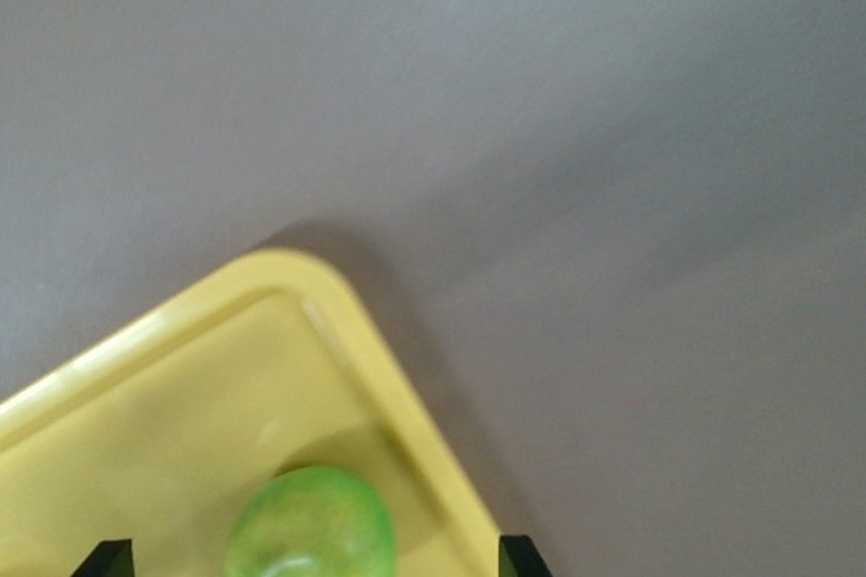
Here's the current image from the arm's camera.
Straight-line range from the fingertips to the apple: 98 millimetres.
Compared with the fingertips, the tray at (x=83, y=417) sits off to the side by 123 millimetres left.
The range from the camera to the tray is 303 millimetres.
